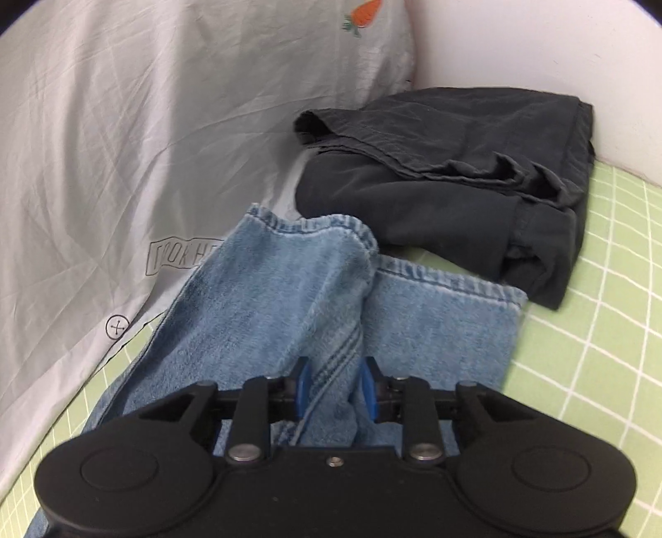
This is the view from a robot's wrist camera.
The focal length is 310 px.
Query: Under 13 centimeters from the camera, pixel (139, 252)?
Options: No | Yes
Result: No
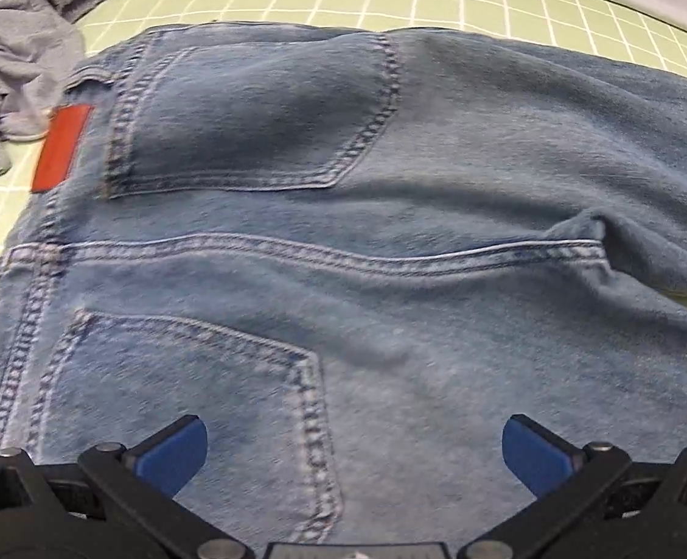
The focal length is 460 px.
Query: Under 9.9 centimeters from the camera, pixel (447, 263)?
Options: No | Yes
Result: No
